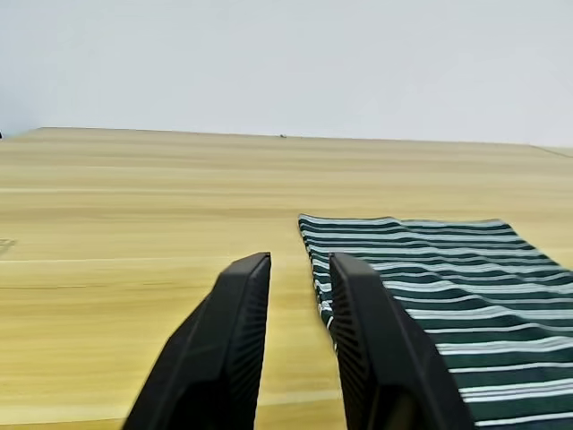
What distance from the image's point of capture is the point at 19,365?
0.184 m

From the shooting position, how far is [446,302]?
0.780ft

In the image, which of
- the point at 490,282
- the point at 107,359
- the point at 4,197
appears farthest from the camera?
the point at 4,197

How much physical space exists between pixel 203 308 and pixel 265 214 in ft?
1.065

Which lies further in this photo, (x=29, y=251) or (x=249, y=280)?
(x=29, y=251)

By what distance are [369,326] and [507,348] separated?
210 millimetres

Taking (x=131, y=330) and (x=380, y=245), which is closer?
(x=131, y=330)

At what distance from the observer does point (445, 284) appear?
259 millimetres

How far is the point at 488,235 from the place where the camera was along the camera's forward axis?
35.9cm

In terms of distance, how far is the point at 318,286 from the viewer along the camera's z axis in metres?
0.257

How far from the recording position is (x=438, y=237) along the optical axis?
13.63 inches

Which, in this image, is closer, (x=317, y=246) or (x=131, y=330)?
(x=131, y=330)

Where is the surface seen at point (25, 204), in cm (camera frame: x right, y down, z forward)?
(-35.3, -3.7, 35.6)

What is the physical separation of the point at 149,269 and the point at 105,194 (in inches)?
8.05

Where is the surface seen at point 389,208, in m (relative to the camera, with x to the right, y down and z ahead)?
(0.155, -0.038, 0.430)

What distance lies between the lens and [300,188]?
1.556ft

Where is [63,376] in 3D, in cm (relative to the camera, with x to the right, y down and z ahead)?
(-15.4, 9.7, 18.2)

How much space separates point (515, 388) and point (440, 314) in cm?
6.4

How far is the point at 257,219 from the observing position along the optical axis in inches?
14.64

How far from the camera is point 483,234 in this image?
361mm

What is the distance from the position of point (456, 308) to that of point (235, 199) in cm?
31.8

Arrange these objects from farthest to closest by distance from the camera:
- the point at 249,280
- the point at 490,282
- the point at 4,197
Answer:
1. the point at 4,197
2. the point at 490,282
3. the point at 249,280

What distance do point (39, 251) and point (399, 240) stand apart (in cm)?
40.0
